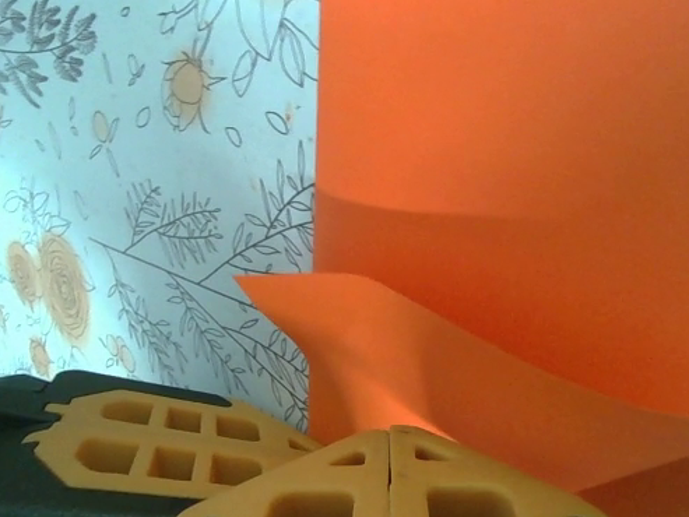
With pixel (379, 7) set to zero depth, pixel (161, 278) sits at 7 centimeters.
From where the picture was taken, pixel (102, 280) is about 19 centimeters away.
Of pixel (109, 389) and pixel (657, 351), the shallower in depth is pixel (657, 351).
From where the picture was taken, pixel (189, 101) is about 14 centimeters away.
